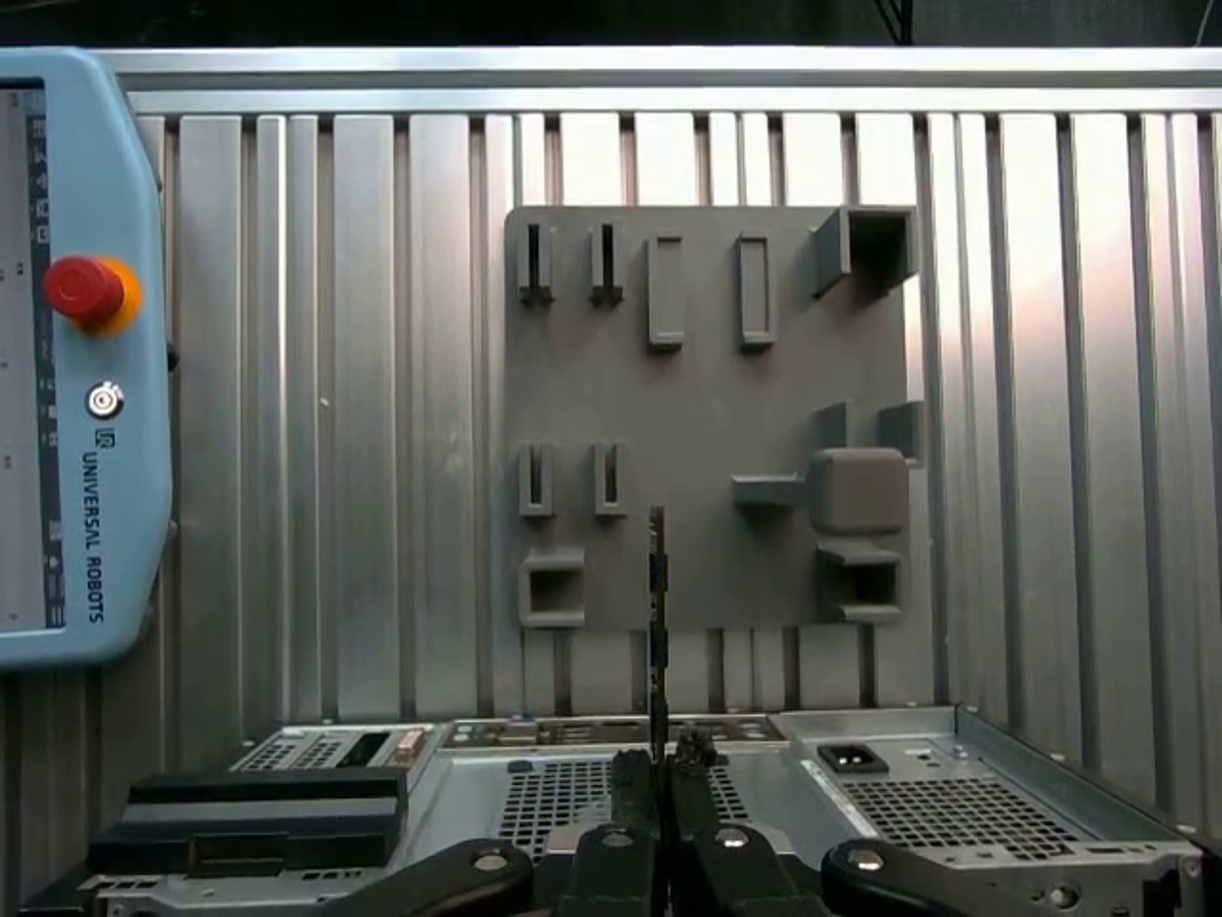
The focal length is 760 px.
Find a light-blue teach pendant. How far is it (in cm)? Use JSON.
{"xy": [79, 383], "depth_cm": 35.0}
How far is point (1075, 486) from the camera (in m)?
0.402
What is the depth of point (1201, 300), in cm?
40.8
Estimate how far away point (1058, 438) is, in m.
0.400
